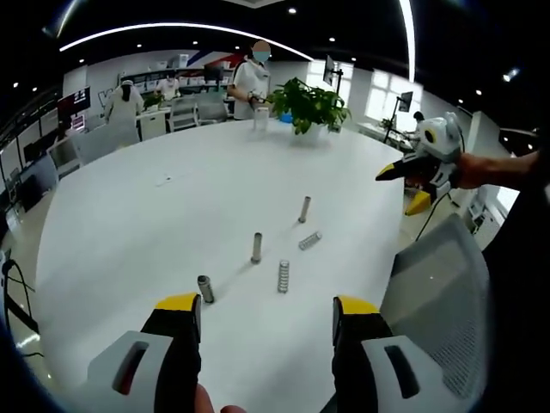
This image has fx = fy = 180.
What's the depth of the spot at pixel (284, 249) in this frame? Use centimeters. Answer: 31.3 cm
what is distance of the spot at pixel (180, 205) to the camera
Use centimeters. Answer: 37.7 cm
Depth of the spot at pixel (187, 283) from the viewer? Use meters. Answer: 0.236 m
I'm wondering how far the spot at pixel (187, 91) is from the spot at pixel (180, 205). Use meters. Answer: 5.519 m
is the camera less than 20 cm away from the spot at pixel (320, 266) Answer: no
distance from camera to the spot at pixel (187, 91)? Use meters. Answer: 3.989 m
